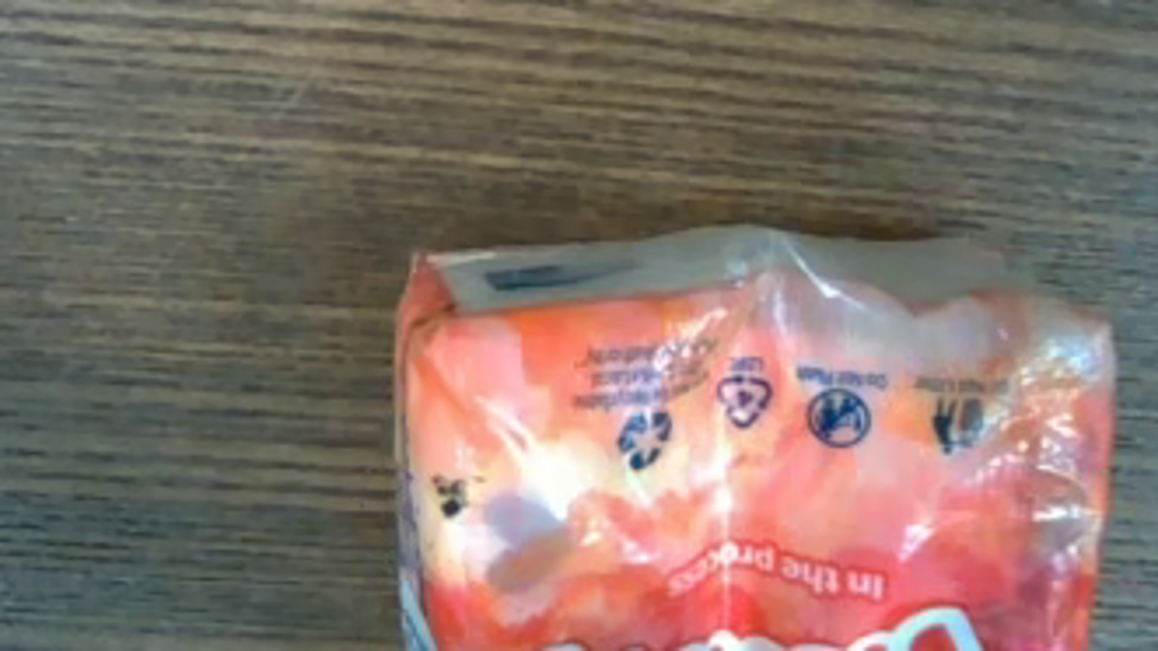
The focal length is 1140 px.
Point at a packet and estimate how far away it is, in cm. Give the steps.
Location: (760, 432)
Opposite edges: (404, 586), (1093, 586)
Apparent span = 1093 − 404 = 689 px
True span ≈ 5.3 cm
Distance = focal length × true span ÷ apparent span = 1140 × 5.3 ÷ 689 = 8.8 cm
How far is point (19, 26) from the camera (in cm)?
9.5
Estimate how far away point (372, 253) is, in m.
0.102
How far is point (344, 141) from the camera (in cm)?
9.9
